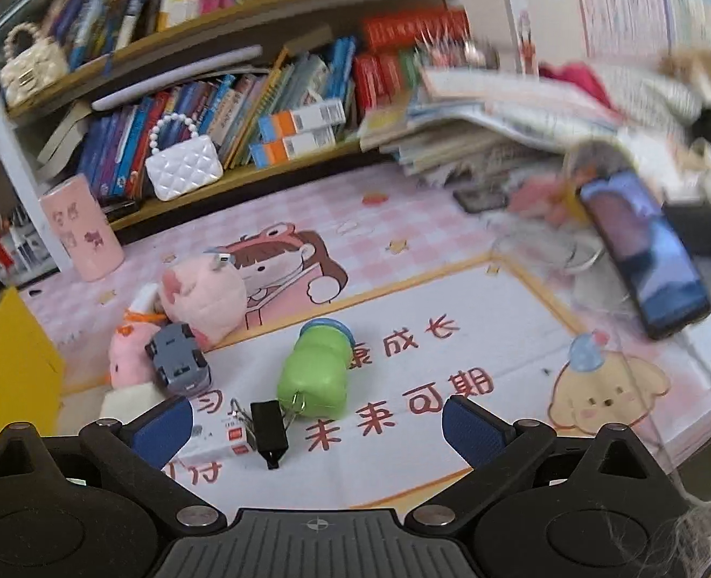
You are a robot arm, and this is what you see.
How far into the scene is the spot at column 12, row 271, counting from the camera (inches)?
roughly 26.3 inches
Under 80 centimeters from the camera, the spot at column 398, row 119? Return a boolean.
true
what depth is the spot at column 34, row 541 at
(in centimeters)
roughly 3.6 centimeters
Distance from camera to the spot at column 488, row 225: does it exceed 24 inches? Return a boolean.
false
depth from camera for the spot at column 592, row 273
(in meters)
roughly 0.328 meters
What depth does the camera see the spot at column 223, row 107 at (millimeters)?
roughly 636 millimeters
